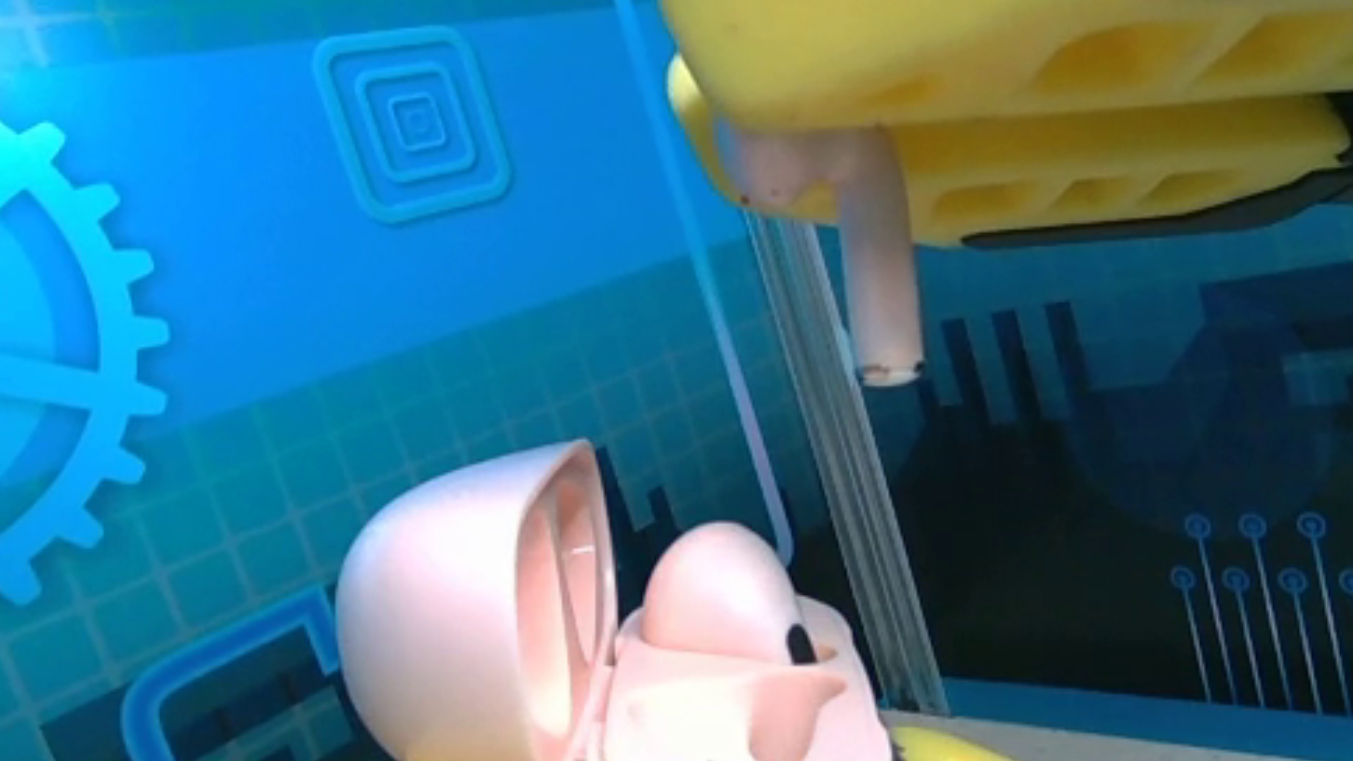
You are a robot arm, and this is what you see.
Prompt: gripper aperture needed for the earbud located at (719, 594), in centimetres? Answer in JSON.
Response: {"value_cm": 1.2}

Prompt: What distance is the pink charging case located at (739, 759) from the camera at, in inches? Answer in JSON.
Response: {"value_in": 2.8}

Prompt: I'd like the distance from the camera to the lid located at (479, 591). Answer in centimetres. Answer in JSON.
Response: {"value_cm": 7.2}

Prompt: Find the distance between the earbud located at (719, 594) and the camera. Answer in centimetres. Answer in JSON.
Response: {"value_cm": 8.5}

